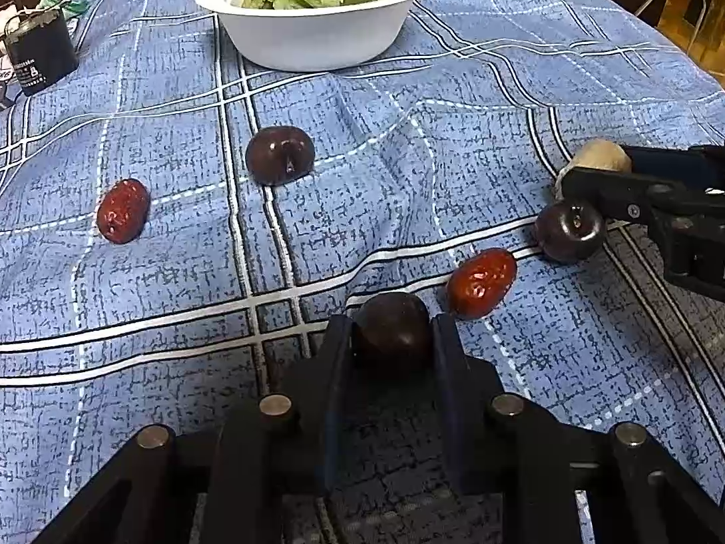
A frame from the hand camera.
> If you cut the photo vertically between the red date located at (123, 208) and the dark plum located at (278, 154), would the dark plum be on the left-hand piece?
No
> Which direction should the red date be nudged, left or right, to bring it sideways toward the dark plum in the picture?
Right
